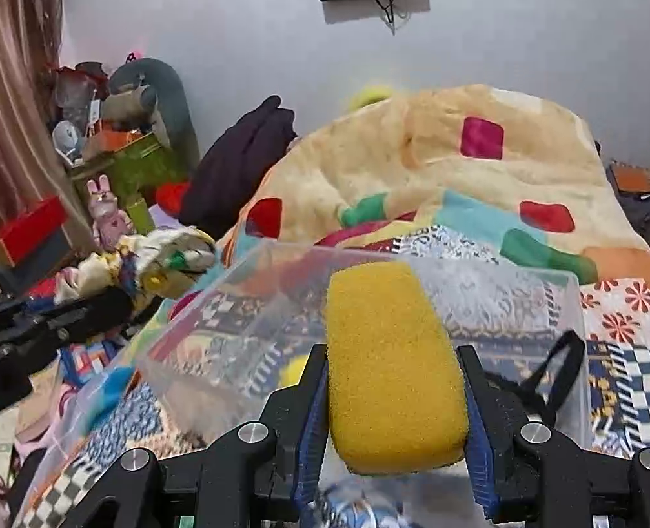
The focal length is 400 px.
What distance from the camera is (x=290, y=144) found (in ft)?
3.32

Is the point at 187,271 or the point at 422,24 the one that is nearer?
the point at 187,271

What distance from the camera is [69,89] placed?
5.323 feet

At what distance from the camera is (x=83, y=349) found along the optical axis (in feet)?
2.36

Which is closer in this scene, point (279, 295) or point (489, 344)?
point (489, 344)

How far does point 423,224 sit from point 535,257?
0.15 meters

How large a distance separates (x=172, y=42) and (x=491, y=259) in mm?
1843

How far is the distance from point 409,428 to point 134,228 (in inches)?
46.99

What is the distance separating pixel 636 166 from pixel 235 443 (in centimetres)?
177.1

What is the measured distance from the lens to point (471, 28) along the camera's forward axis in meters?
1.24

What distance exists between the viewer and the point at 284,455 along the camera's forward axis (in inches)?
2.85

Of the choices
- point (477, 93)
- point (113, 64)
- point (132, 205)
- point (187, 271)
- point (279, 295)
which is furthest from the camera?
point (113, 64)

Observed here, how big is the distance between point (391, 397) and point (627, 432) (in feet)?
0.72

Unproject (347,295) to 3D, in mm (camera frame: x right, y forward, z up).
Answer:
(7, 121, -9)

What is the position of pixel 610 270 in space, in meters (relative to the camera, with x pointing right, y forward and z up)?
(0.339, 0.391, -0.009)

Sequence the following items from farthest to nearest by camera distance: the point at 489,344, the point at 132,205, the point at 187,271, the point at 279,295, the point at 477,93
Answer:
1. the point at 132,205
2. the point at 477,93
3. the point at 279,295
4. the point at 489,344
5. the point at 187,271

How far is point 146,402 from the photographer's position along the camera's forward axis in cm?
29.7

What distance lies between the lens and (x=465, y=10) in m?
1.20

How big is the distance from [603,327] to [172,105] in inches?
71.98

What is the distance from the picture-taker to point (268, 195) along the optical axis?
0.81 meters

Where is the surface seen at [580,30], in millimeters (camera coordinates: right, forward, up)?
(922, 1085, 897)

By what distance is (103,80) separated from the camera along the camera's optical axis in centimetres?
167.7

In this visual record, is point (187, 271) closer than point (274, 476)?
No
